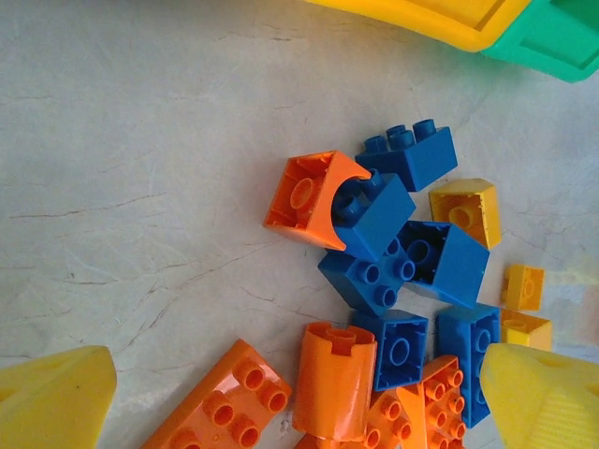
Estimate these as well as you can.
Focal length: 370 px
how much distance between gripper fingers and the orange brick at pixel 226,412 Close to 5.8 centimetres.
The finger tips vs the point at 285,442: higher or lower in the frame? In the frame, the finger tips appear higher than the point at 285,442.
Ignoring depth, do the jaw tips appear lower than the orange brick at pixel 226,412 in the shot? No.
